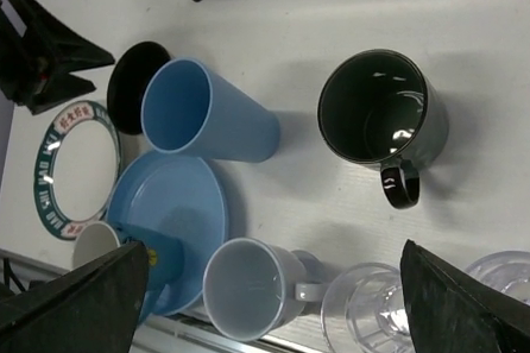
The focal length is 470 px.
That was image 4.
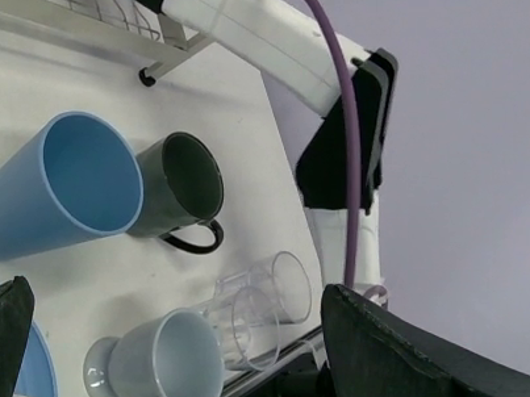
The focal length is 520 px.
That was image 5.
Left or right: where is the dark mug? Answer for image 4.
right
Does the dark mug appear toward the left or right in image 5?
left
